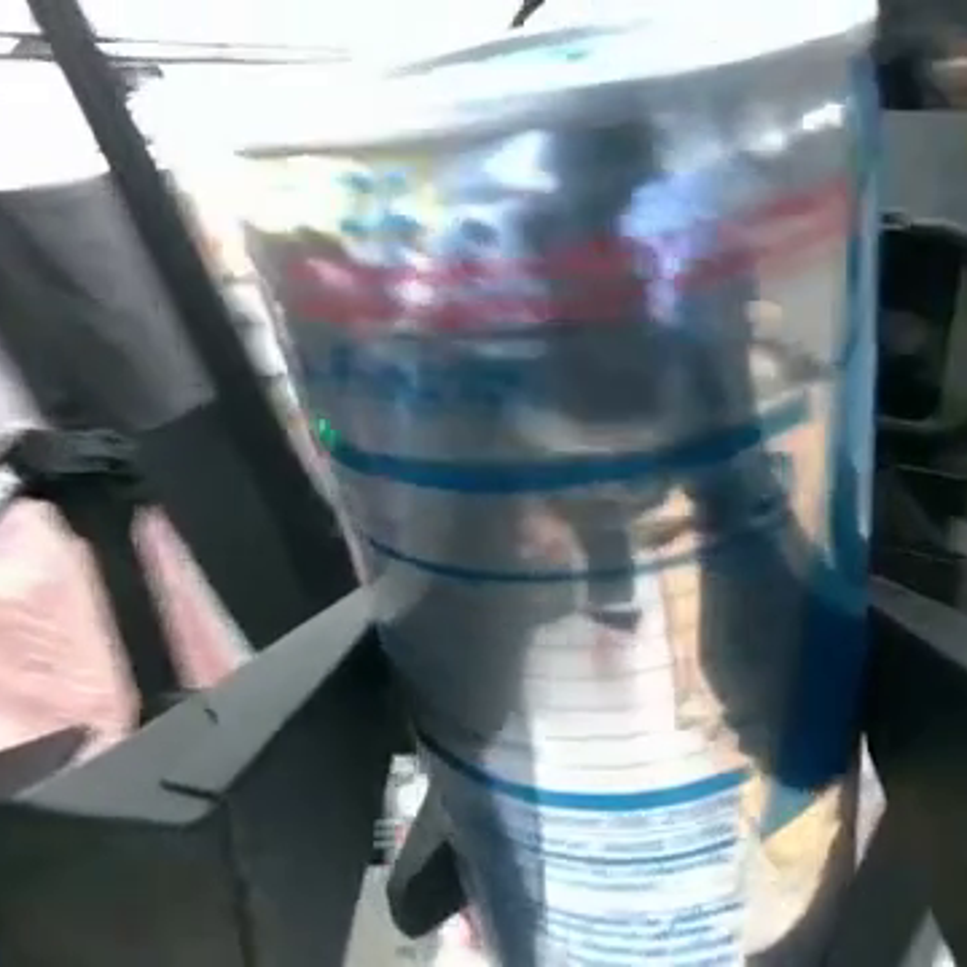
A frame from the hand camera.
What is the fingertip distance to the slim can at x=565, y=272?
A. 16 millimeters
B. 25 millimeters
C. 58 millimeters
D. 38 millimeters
C.
